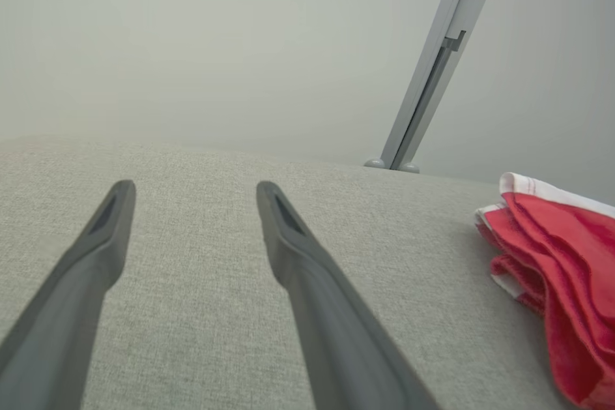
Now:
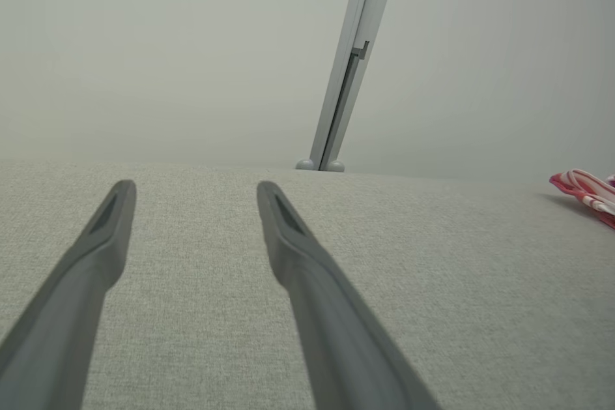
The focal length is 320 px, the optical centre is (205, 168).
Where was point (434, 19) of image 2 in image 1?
[545, 9]
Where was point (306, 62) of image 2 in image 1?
[389, 50]
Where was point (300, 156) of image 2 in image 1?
[370, 155]
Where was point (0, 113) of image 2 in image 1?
[62, 90]
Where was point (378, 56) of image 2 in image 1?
[473, 50]
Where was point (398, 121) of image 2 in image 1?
[488, 123]
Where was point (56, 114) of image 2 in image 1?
[116, 94]
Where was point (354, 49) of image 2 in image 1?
[446, 39]
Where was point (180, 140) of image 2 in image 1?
[240, 128]
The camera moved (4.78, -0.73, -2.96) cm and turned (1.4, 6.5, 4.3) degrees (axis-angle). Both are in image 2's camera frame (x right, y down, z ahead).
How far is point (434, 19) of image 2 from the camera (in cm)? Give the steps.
Same point in image 1: (545, 9)
Lens distortion: too large to triangulate
Estimated depth ≈ 58.7 cm
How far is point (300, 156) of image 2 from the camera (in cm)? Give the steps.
Same point in image 1: (370, 155)
Lens distortion: small
Without the rotation = (370, 155) rotated by (-1.4, -6.5, -4.3) degrees = (325, 153)
Parallax in x = 325 - 300 = 25 px
Pixels from centre = 325 - 205 = 120 px
Depth = (focal length × move right - pixels from centre × move ahead) / parallax = (320 × 4.78 - 120 × (-2.96)) / 25 = (1529.6 - (-355.2)) / 25 = 1884.8 / 25 = 75.4 cm
